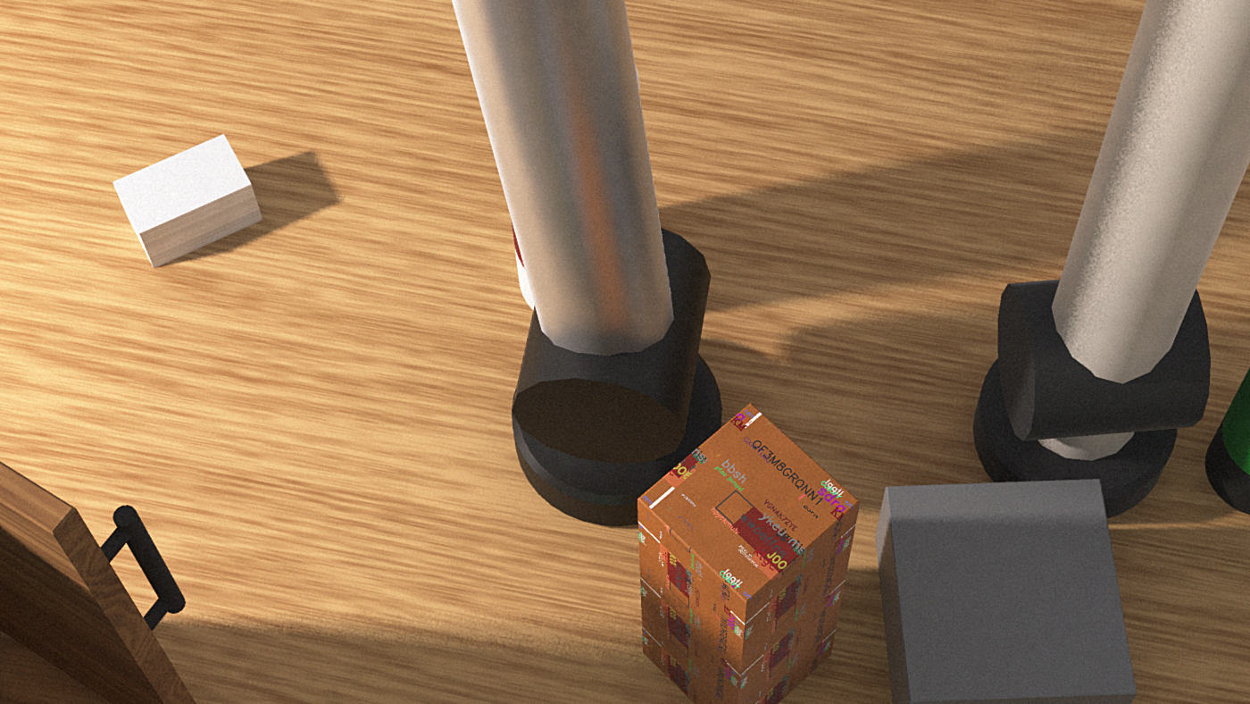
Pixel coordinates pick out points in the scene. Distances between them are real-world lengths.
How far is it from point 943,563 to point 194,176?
50.6 cm

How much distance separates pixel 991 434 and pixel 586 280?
288mm

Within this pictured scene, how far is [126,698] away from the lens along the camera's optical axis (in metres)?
0.998

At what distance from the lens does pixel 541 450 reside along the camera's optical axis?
107.6cm

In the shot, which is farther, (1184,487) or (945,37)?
(945,37)

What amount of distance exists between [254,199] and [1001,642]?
0.521 meters

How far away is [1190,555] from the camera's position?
1074mm

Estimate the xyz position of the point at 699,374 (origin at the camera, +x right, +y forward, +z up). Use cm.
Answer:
(4.2, 109.9, -1.3)

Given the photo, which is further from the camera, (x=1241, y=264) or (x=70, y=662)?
(x=1241, y=264)

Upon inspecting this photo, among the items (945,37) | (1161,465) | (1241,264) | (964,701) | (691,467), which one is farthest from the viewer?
(945,37)

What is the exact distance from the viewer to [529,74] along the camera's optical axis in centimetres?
78.3

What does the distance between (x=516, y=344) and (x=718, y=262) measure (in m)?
0.134

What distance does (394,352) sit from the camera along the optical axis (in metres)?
1.151

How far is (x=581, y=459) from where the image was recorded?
3.521 feet

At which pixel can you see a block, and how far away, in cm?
(188,200), 116.3 cm

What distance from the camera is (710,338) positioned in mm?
1151

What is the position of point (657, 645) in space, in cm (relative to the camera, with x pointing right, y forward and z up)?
(1.7, 101.9, -15.5)

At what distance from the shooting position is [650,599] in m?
0.975
